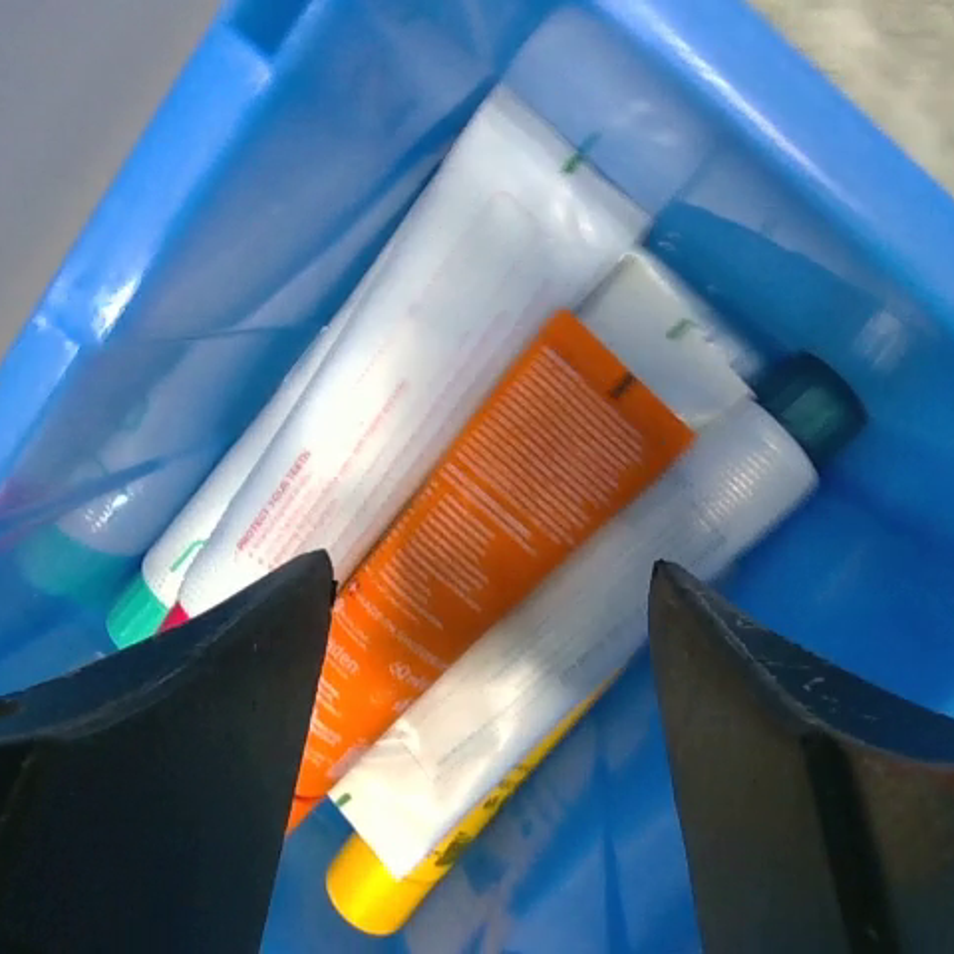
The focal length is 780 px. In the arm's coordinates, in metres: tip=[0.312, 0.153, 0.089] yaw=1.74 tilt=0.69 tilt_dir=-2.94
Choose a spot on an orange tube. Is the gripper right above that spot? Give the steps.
Orange tube: at (485, 517)
Spot straight below the gripper: (498, 532)
Offset right in the image ≈ -0.002 m
Offset up in the image ≈ 0.003 m
Image right, in the arm's axes = (cos(yaw), sin(yaw)) = (cos(1.74), sin(1.74)) = (-0.168, 0.986)
Image up, in the arm's axes = (-sin(yaw), cos(yaw)) = (-0.986, -0.168)
Move = offset right × image right + offset up × image up = -0.002 × (-0.168, 0.986) + 0.003 × (-0.986, -0.168) = (-0.003, -0.002) m
Goal = tip + move = (0.312, 0.153) + (-0.003, -0.002) = (0.309, 0.151) m
Distance to move = √((-0.003)² + (-0.002)²) = 0.004 m
Lined up (within 0.02 m)? 0.004 < 0.02, so yes
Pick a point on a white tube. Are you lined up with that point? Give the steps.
White tube: at (366, 380)
Spot straight below the gripper: (498, 532)
Offset right in the image ≈ -0.030 m
Offset up in the image ≈ 0.034 m
Image right, in the arm's axes = (cos(yaw), sin(yaw)) = (cos(1.74), sin(1.74)) = (-0.168, 0.986)
Image up, in the arm's axes = (-sin(yaw), cos(yaw)) = (-0.986, -0.168)
Move = offset right × image right + offset up × image up = -0.030 × (-0.168, 0.986) + 0.034 × (-0.986, -0.168) = (-0.028, -0.035) m
Goal = tip + move = (0.312, 0.153) + (-0.028, -0.035) = (0.284, 0.118) m
Distance to move = √((-0.028)² + (-0.035)²) = 0.045 m
Lined up (within 0.02 m)? 0.045 ≥ 0.02, so no
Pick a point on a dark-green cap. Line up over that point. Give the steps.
Dark-green cap: at (813, 406)
Spot straight below the gripper: (498, 532)
Offset right in the image ≈ 0.075 m
Offset up in the image ≈ 0.029 m
Image right, in the arm's axes = (cos(yaw), sin(yaw)) = (cos(1.74), sin(1.74)) = (-0.168, 0.986)
Image up, in the arm's axes = (-sin(yaw), cos(yaw)) = (-0.986, -0.168)
Move = offset right × image right + offset up × image up = 0.075 × (-0.168, 0.986) + 0.029 × (-0.986, -0.168) = (-0.041, 0.069) m
Goal = tip + move = (0.312, 0.153) + (-0.041, 0.069) = (0.271, 0.222) m
Distance to move = √((-0.041)² + 0.069²) = 0.080 m
Lined up before the move (within 0.02 m)? 0.080 ≥ 0.02, so no
